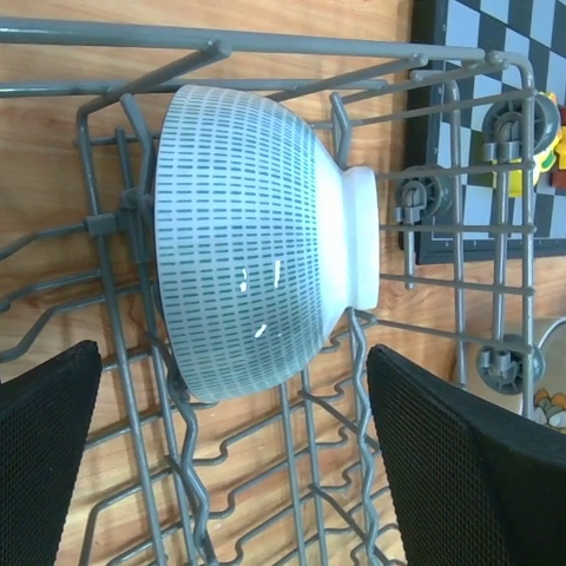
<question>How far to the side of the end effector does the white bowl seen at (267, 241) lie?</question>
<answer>The lateral offset of the white bowl seen at (267, 241) from the gripper fingertips is 1.0 centimetres to the right.</answer>
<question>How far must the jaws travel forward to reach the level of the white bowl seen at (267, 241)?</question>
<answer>The approach depth from the fingertips to the white bowl seen at (267, 241) is about 1.7 centimetres.</answer>
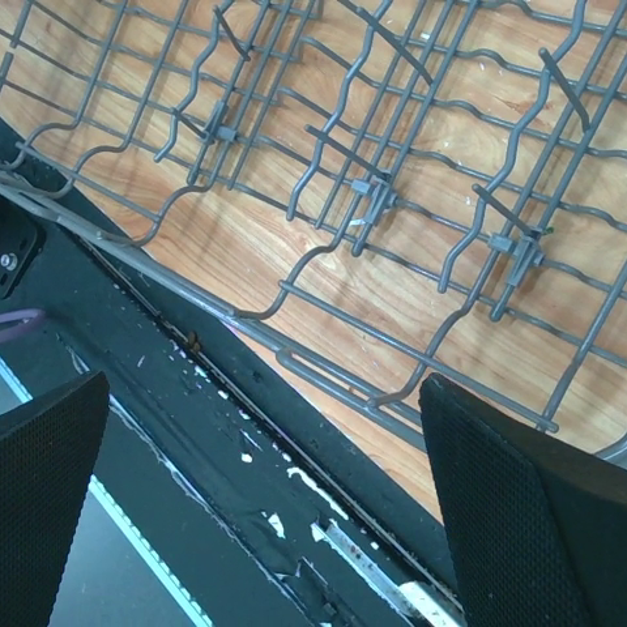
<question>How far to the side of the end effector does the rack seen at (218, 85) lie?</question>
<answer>The lateral offset of the rack seen at (218, 85) from the gripper fingertips is 4.0 centimetres to the left.</answer>
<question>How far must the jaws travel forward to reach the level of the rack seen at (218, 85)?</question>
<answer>The approach depth from the fingertips to the rack seen at (218, 85) is about 28.3 centimetres.</answer>
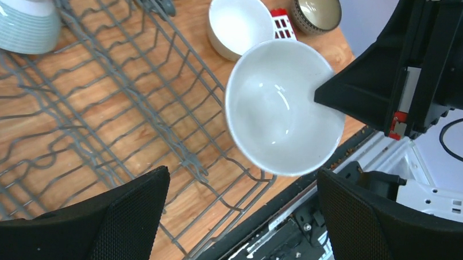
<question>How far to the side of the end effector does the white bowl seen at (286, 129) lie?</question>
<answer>The lateral offset of the white bowl seen at (286, 129) from the gripper fingertips is 4.4 centimetres to the right.</answer>
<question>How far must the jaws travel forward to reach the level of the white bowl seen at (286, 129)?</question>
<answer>The approach depth from the fingertips to the white bowl seen at (286, 129) is about 9.2 centimetres.</answer>
